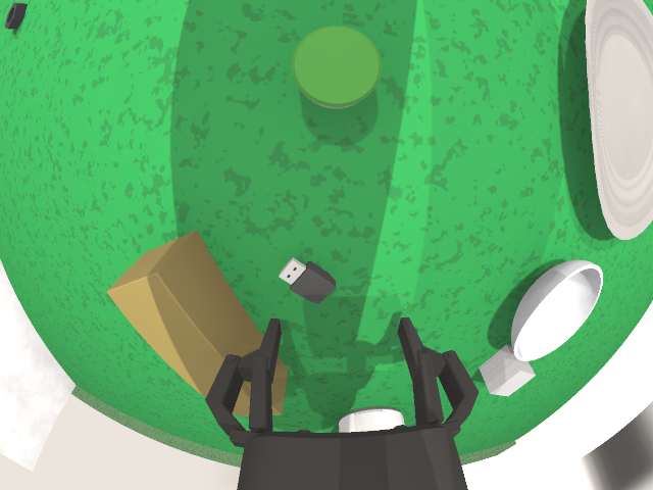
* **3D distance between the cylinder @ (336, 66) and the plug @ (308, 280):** 0.104 meters
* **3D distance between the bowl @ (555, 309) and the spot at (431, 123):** 0.201 meters
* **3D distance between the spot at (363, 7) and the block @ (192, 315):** 0.167 meters
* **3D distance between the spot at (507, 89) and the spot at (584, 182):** 0.097 meters
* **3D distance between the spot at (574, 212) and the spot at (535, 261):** 0.050 meters
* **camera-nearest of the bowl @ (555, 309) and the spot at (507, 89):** The spot at (507, 89)
